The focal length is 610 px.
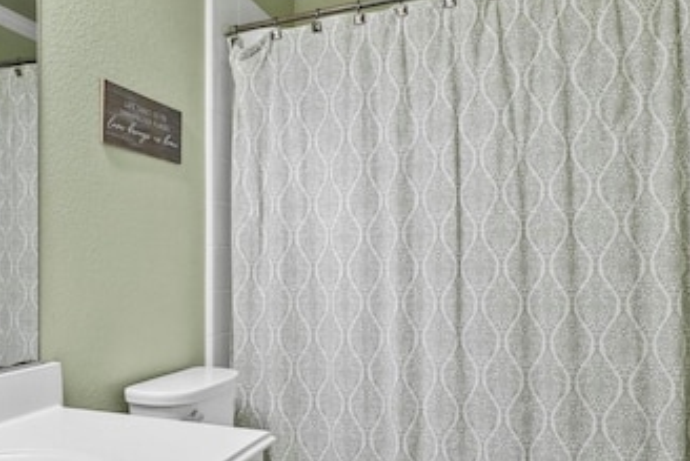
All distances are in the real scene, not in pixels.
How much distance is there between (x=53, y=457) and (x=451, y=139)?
55.3 inches

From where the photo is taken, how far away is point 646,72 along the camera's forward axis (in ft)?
5.80

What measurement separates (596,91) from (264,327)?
1219mm

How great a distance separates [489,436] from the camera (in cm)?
182

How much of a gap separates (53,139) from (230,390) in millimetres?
869

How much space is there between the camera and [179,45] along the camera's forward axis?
192 cm

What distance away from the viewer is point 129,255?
1618 millimetres

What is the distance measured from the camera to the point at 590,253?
178cm

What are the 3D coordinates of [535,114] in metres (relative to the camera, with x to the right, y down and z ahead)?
(0.53, -0.33, 1.85)

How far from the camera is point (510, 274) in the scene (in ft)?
6.00

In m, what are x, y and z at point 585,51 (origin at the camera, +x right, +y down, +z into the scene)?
(0.66, -0.49, 1.82)

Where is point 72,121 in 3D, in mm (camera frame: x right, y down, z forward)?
(-659, -262, 1408)

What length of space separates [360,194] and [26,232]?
1.04 metres

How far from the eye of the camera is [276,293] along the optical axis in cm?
203

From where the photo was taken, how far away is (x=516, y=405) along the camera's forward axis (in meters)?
1.80

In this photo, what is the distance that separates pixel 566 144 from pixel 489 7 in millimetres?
471

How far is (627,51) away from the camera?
5.85 feet

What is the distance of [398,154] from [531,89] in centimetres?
42
